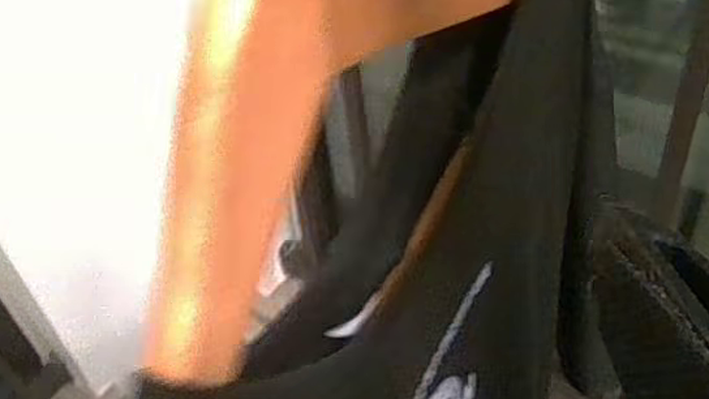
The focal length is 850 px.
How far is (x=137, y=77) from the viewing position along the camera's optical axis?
121.7 cm

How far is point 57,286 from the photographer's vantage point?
1275mm

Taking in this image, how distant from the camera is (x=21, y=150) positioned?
1.11 metres

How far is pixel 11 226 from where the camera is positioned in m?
1.14

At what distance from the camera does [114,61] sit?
1.17m

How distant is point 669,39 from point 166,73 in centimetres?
67.8

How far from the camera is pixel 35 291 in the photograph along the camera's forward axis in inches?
48.99

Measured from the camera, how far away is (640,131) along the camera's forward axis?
0.88 metres

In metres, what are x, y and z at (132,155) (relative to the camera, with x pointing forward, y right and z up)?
(1.275, -0.341, 0.069)

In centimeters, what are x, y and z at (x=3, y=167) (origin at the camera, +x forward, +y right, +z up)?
(110.1, -47.5, 4.6)

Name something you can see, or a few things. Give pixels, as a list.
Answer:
- orange hanger [270,108]

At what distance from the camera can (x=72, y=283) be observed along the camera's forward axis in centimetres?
129.6
